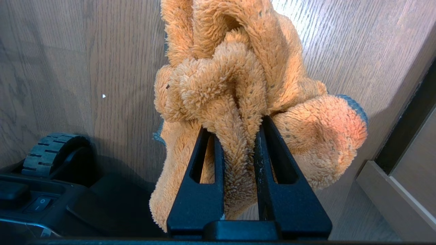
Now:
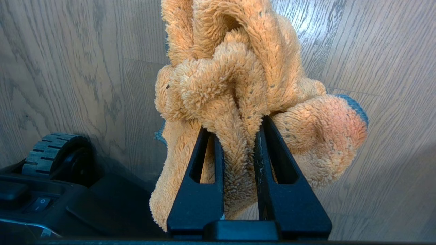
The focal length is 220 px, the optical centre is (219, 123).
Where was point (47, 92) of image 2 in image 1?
out of view
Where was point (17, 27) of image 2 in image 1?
out of view
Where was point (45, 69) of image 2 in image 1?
out of view
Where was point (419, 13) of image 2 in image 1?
out of view
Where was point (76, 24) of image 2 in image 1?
out of view
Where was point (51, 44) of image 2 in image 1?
out of view
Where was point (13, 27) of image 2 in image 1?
out of view
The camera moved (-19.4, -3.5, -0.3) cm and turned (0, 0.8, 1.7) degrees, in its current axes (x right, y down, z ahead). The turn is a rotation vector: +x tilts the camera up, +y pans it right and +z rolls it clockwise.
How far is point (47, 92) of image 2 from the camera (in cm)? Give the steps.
Same point in image 1: out of view, so can't triangulate
Depth by eye ~ 44.1 cm
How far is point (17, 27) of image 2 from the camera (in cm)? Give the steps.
Same point in image 1: out of view, so can't triangulate
Depth by eye ~ 40.0 cm
